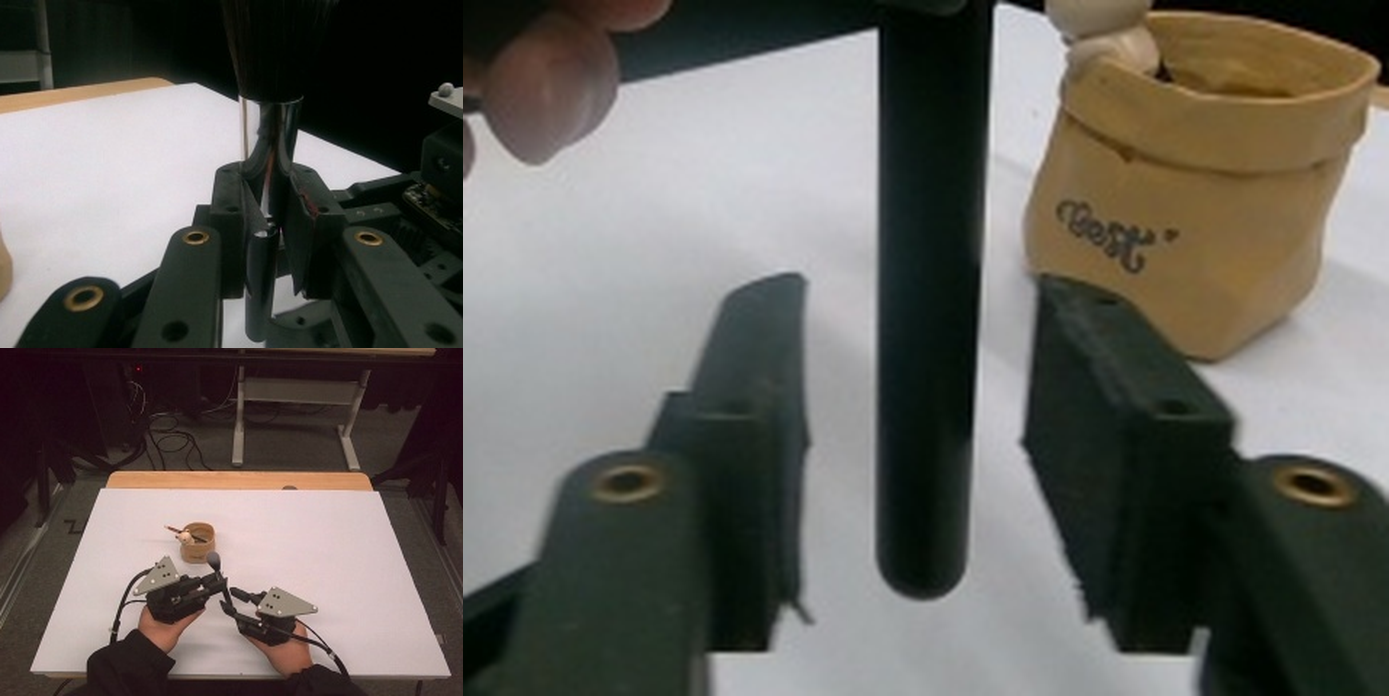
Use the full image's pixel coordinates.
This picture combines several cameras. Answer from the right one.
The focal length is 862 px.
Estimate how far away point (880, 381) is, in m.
0.104
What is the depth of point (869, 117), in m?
0.407
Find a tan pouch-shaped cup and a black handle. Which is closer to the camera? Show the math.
Tan pouch-shaped cup: at (1197, 179), depth ≈ 21.6 cm
Black handle: at (931, 297), depth ≈ 9.7 cm
Compare the depths: 9.7 < 21.6
Closer: black handle
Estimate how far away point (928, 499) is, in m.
0.105
